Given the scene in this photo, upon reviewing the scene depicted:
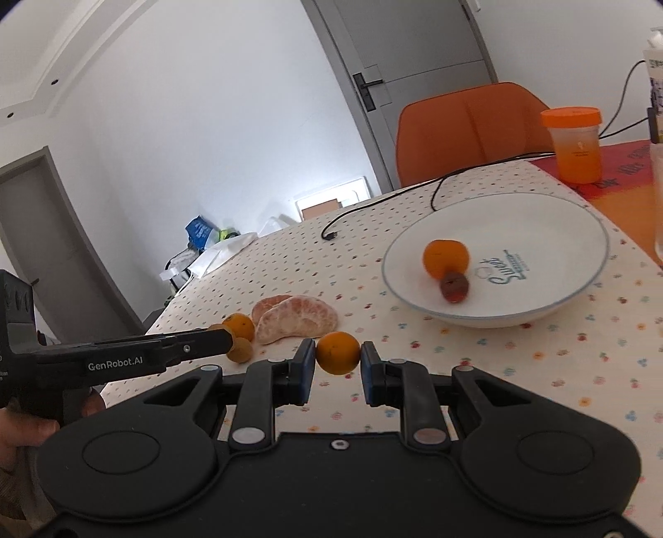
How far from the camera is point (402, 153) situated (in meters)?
0.711

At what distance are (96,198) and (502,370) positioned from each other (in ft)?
9.899

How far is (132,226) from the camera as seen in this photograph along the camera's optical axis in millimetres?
2159

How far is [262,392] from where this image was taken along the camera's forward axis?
0.076 meters

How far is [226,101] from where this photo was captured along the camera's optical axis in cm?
162.3

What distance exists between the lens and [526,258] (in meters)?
0.254

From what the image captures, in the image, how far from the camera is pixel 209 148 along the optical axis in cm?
179.4

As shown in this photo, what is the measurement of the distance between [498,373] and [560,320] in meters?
0.067

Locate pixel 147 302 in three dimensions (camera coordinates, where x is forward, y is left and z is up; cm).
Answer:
(256.8, 186.4, -27.8)

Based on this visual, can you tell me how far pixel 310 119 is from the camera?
1.655m

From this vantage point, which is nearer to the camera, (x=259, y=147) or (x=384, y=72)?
(x=384, y=72)

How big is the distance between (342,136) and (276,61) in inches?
24.62

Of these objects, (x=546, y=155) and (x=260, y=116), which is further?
(x=260, y=116)

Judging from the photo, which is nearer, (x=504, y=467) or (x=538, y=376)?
(x=504, y=467)

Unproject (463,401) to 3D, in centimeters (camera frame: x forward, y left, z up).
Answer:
(7.5, -3.4, -3.5)

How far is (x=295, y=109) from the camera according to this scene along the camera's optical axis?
1.630m

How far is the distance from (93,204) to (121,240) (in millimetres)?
457

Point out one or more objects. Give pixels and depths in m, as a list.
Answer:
- dark red fruit [454, 287]: 0.239 m
- white plate [580, 232]: 0.214 m
